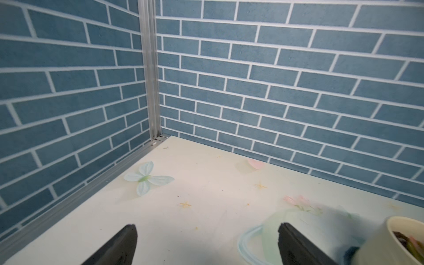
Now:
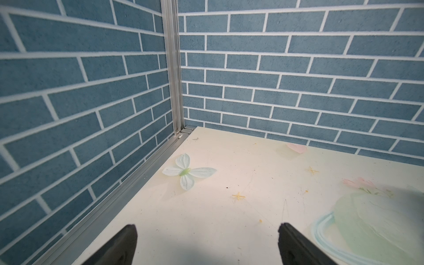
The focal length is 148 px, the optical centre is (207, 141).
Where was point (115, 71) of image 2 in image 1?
[85, 83]
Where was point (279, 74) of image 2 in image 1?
[243, 96]
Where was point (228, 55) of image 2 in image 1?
[200, 75]
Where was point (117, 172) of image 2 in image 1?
[82, 174]
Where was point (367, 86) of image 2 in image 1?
[314, 115]
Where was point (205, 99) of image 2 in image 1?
[180, 111]
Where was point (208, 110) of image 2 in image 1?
[183, 121]
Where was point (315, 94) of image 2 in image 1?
[273, 117]
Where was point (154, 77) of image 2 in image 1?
[129, 88]
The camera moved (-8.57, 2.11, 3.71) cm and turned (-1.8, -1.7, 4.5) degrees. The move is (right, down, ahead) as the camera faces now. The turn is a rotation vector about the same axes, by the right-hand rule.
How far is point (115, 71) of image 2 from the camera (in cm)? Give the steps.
In image 1: (85, 83)
Lens distortion: small
Corrected for the turn = (85, 83) rotated by (1.8, 1.7, -4.5) degrees = (87, 89)
Parallax in x = 87 - 115 = -28 px
Pixels from centre = 87 - 207 = -120 px
Depth = (focal length × move right - pixels from centre × move ahead) / parallax = (148 × (-8.57) - (-120) × 3.71) / (-28) = (-1268.36 - (-445.2)) / (-28) = -823.16 / (-28) = 29.4 cm
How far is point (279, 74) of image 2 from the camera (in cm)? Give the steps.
In image 1: (243, 96)
Lens distortion: small
Corrected for the turn = (243, 96) rotated by (1.8, 1.7, -4.5) degrees = (244, 88)
Parallax in x = 244 - 279 = -35 px
Pixels from centre = 244 - 207 = 37 px
Depth = (focal length × move right - pixels from centre × move ahead) / parallax = (148 × (-8.57) - 37 × 3.71) / (-35) = (-1268.36 - 137.27) / (-35) = -1405.63 / (-35) = 40.2 cm
